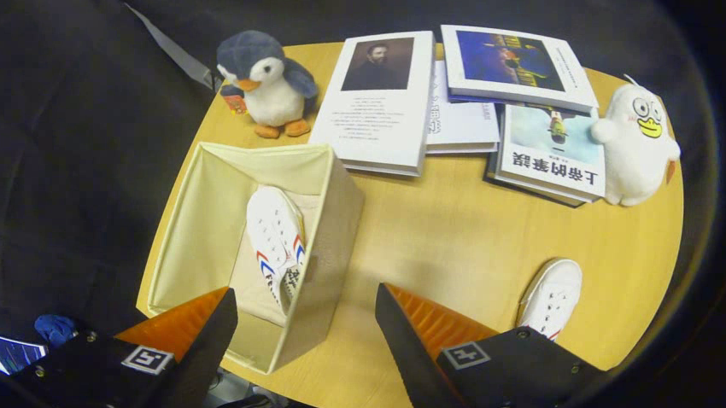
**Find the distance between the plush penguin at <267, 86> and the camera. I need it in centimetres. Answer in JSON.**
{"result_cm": 37.7}

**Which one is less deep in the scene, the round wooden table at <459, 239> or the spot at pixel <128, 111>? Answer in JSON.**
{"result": "round wooden table at <459, 239>"}

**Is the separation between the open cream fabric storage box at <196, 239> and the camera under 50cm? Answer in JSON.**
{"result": true}

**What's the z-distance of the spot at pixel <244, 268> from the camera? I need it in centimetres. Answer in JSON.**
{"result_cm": 43.2}

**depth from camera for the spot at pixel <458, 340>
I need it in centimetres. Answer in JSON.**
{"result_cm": 9.5}

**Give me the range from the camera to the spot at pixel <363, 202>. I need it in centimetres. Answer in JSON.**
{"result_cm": 42.5}

